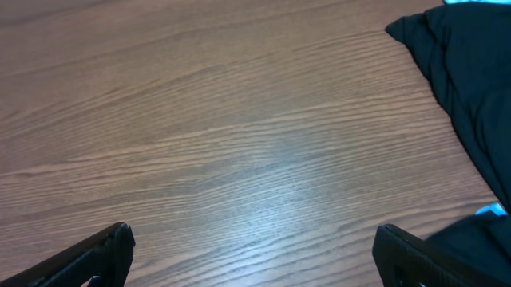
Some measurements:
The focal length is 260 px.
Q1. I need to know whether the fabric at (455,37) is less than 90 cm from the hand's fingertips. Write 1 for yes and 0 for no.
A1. 1

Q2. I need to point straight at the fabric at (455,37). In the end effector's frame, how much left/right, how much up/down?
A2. right: 27.3 cm and up: 5.7 cm

